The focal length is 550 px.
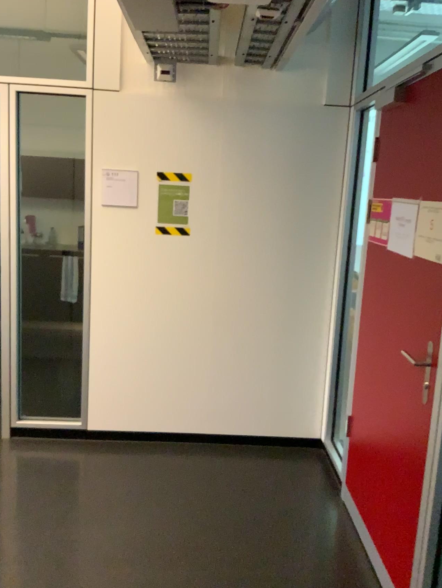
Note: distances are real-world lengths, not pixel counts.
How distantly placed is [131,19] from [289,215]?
60.4 inches

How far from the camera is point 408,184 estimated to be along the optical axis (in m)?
2.25

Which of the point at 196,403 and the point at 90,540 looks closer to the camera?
the point at 90,540

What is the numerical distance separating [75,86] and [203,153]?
2.68ft

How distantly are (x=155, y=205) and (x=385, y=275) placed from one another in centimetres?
145

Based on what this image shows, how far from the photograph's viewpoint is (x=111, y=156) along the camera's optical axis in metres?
3.22

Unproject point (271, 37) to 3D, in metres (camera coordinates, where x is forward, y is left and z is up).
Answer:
(2.50, -0.23, 1.18)

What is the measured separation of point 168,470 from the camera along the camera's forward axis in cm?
318

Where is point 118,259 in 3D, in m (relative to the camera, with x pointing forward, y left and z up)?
(3.34, 0.62, 0.21)

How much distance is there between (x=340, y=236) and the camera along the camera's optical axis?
131 inches

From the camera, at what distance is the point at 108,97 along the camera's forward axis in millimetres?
3167

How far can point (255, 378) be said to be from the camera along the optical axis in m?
3.51

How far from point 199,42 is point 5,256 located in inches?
55.8

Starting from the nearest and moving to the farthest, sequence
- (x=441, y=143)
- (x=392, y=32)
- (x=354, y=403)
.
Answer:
(x=441, y=143)
(x=354, y=403)
(x=392, y=32)

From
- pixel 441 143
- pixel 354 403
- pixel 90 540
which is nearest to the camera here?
pixel 441 143

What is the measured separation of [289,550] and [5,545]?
1.25m

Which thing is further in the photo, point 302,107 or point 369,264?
point 302,107

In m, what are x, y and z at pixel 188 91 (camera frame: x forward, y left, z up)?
(3.18, 0.19, 1.18)

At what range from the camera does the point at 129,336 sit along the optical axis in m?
3.43

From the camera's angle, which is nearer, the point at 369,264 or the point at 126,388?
the point at 369,264

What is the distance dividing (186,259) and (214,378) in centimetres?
77

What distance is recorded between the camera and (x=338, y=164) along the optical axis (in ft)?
10.7

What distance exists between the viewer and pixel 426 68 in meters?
2.05
